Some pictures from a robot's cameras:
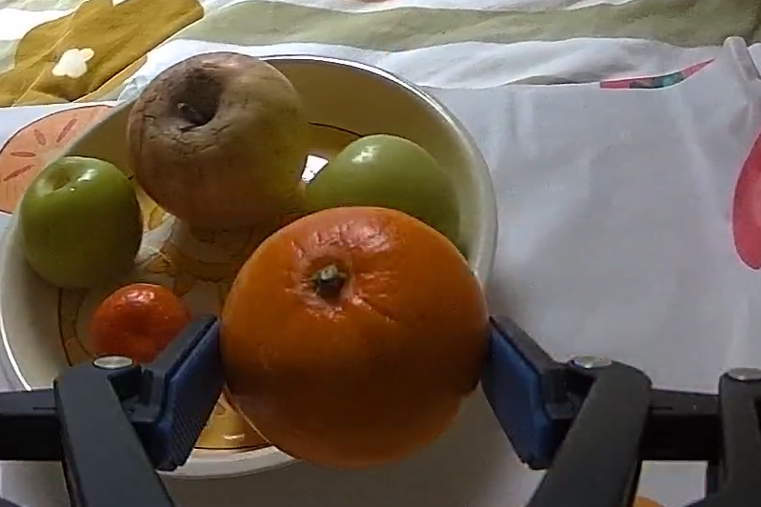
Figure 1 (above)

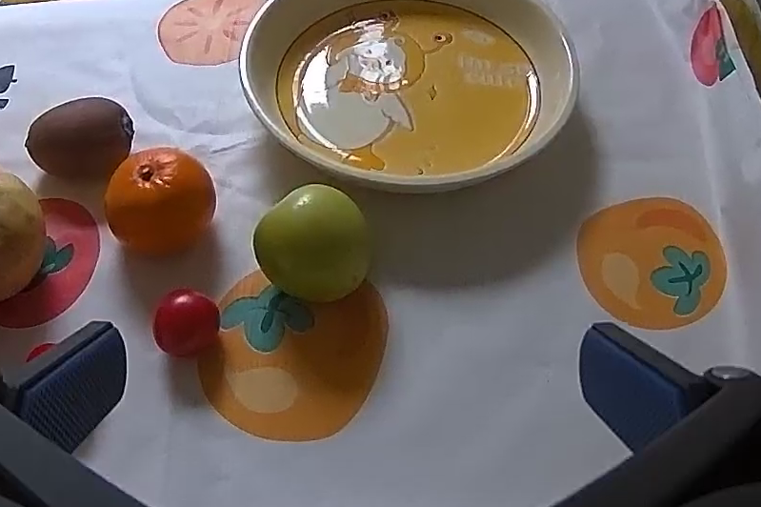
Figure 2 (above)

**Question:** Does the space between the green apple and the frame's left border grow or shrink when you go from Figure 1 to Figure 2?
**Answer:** Grow

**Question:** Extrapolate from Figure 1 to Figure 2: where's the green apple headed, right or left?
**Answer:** Right

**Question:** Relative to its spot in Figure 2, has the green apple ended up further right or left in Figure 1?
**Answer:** Left

